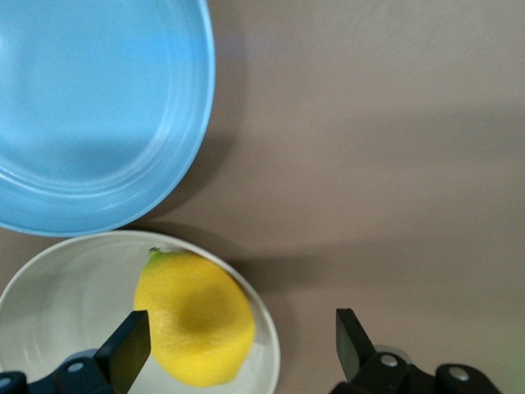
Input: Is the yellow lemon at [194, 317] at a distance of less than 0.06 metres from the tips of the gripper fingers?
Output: Yes
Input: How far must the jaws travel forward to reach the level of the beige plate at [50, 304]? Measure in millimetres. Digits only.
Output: 59
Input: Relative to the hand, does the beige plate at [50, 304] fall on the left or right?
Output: left
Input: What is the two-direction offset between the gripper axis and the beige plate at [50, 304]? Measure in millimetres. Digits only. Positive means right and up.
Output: -141, -22
